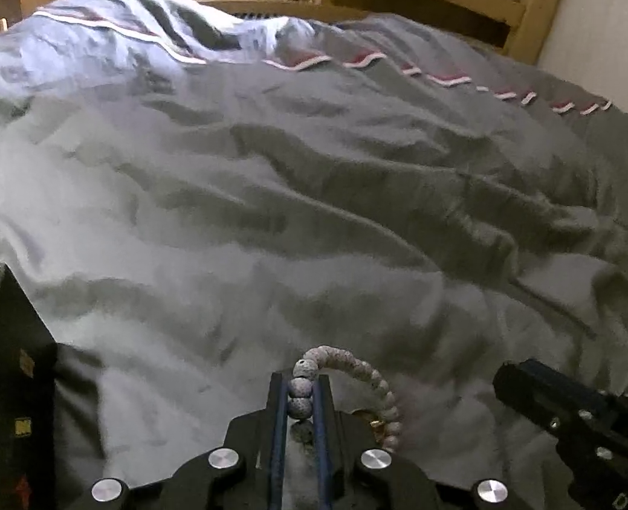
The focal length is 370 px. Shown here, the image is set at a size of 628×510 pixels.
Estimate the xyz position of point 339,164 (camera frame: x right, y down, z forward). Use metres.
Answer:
(0.017, -0.060, 0.243)

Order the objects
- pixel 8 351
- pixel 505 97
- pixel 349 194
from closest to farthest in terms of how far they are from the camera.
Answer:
pixel 8 351 → pixel 349 194 → pixel 505 97

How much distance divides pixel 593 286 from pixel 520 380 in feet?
0.451

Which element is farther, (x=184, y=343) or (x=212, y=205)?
(x=212, y=205)

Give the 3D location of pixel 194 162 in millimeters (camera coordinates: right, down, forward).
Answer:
(-78, -63, 234)

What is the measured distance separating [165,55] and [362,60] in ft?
0.745

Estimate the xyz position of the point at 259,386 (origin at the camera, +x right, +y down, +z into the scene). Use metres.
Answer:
(-0.025, 0.060, 0.162)

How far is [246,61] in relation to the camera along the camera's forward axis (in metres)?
0.398

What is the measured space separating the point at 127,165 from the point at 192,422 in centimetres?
16.4

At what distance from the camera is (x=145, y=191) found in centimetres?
21.2

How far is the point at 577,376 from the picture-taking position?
0.187 m

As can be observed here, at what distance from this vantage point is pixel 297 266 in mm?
203

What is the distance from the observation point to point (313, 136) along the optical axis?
26.1 centimetres

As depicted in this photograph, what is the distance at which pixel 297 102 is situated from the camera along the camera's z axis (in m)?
0.322

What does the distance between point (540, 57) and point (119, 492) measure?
1.151 meters

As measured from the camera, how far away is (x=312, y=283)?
0.645 ft

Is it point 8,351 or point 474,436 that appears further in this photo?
point 474,436

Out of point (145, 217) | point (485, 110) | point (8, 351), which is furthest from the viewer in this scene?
point (485, 110)

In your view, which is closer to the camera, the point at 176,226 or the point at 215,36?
the point at 176,226

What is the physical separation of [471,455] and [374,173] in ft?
0.592

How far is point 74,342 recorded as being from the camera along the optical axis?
0.153m

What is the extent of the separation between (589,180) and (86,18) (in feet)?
2.040

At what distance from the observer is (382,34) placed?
1.545 ft
